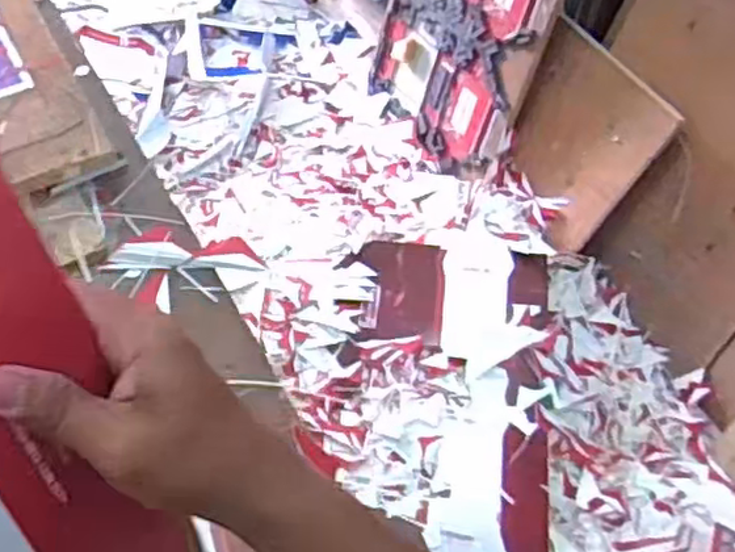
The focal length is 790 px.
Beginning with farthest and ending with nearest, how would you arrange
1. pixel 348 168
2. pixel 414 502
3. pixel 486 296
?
pixel 348 168
pixel 486 296
pixel 414 502

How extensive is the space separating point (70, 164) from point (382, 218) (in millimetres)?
957

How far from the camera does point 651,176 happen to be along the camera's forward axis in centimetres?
142.6

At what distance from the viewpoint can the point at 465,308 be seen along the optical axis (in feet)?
4.742

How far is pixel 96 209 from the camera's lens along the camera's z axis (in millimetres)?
682

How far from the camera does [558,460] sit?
1.349m

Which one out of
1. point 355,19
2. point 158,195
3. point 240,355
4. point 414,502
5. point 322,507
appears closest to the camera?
point 322,507

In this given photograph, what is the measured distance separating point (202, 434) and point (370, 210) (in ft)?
4.127

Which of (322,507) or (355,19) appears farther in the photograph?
(355,19)

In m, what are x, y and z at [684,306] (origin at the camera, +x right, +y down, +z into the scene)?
(0.528, 0.041, 1.454)

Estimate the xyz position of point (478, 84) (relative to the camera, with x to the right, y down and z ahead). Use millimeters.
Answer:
(214, -377, 1552)

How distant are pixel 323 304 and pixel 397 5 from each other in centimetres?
70.7

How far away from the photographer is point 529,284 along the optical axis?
1448 mm

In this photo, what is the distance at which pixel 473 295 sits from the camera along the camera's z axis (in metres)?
1.452

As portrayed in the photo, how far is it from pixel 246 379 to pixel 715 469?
1021mm

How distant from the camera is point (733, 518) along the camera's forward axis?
4.474 feet

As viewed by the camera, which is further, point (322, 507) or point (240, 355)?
point (240, 355)

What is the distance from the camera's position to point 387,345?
1423mm

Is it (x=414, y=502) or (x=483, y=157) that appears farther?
(x=483, y=157)

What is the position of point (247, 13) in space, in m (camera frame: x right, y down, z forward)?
(-0.316, -0.691, 1.992)

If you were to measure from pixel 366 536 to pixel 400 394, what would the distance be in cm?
101.0

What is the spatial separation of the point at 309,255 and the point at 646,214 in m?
0.602

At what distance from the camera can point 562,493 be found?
132.9 centimetres
